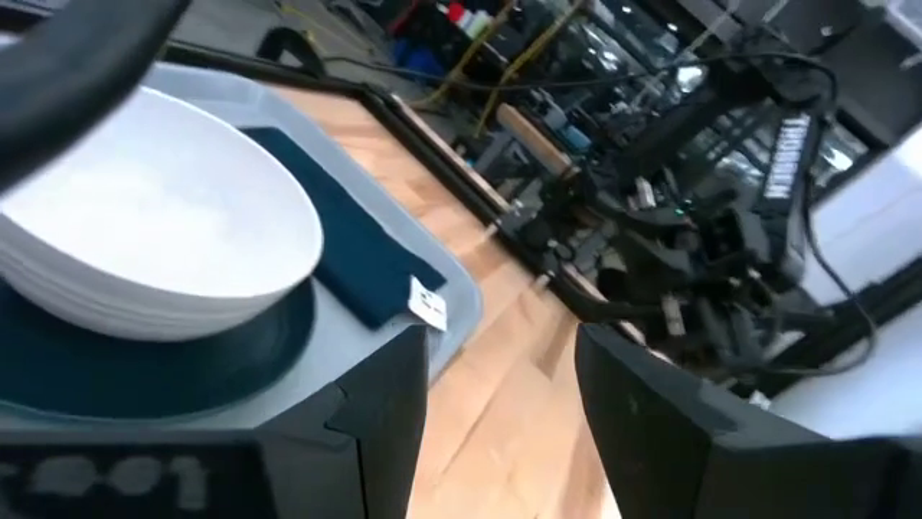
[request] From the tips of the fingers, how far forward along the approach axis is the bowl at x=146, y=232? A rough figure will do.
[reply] 16cm.
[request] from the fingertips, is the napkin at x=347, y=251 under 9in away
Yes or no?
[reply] no
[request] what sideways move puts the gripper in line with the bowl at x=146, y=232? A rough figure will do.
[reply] It comes to 19cm left.
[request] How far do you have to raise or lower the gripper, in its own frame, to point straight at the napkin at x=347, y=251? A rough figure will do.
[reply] The gripper should go 7cm down.
